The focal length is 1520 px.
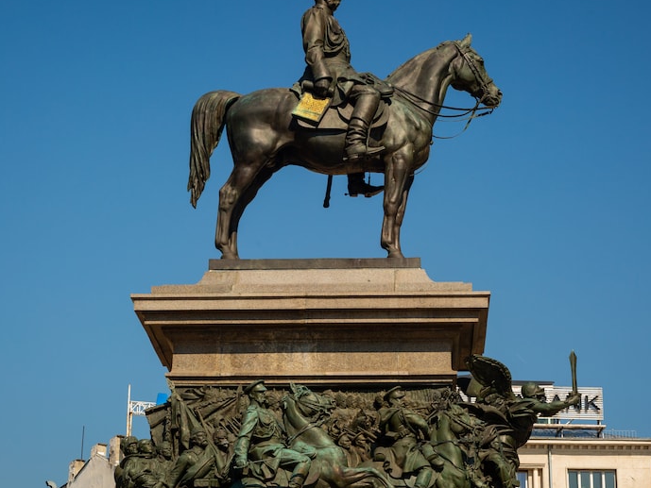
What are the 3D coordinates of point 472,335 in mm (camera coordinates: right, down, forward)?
(1880, 1169, 19429)

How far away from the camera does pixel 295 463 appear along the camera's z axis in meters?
17.0

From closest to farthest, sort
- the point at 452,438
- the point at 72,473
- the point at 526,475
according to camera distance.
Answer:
the point at 452,438 → the point at 72,473 → the point at 526,475

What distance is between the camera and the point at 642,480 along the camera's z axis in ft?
182

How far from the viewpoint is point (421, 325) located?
18.8 m

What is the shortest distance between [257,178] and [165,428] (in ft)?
12.2

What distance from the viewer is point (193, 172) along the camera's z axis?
20.8 meters

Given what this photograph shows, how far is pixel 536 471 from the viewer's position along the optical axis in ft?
184

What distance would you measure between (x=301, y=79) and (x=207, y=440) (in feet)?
16.8

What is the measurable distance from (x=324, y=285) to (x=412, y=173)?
231cm

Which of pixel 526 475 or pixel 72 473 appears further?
pixel 526 475

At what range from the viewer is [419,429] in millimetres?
17970

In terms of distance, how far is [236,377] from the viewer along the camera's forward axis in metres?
18.9

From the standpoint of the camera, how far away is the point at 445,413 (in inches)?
721

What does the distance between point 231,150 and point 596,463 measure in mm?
38491

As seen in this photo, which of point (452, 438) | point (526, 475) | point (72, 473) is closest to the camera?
point (452, 438)

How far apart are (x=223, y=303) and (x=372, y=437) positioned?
249 centimetres

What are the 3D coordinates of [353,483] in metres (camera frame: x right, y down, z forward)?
(0.31, 2.67, 16.93)

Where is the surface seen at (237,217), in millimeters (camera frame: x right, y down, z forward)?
(-1164, -351, 20221)

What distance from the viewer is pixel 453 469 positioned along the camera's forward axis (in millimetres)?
17622

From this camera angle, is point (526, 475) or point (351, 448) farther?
point (526, 475)

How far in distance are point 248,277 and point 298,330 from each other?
1003 mm
